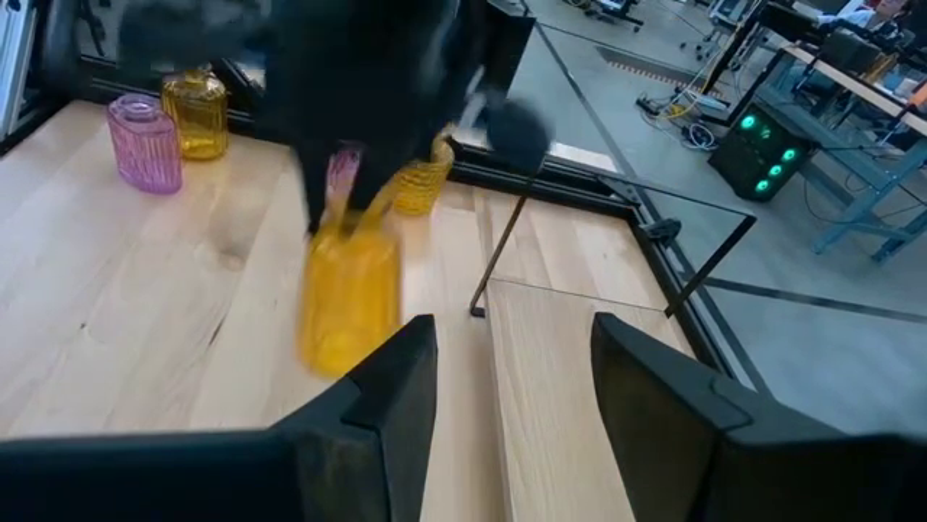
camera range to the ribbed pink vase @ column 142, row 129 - 421 mm.
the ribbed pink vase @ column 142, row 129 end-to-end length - 93 mm.
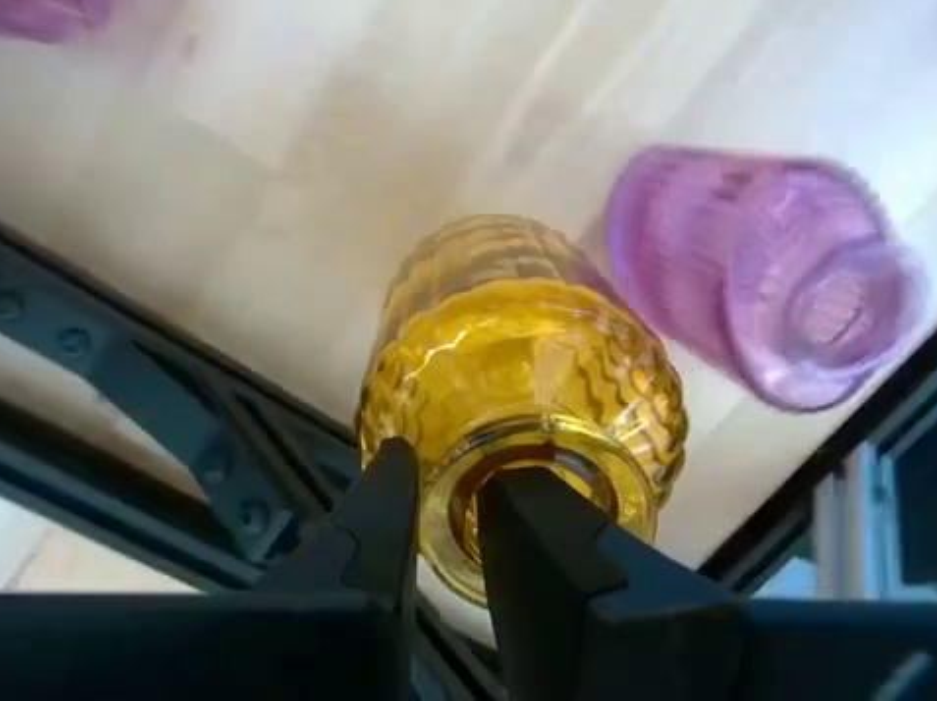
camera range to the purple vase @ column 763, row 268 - 147 mm.
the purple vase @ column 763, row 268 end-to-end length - 90 mm.
